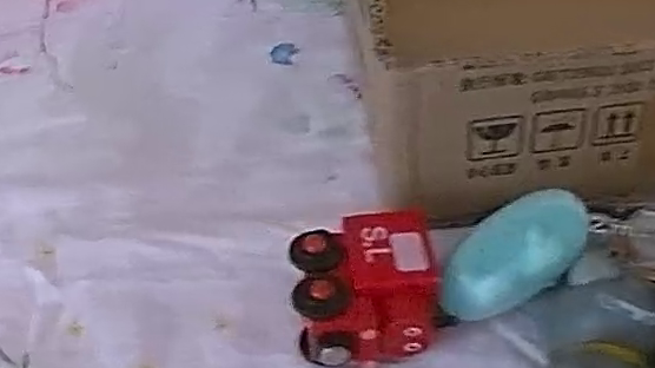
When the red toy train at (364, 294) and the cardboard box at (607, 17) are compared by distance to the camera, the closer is the red toy train.
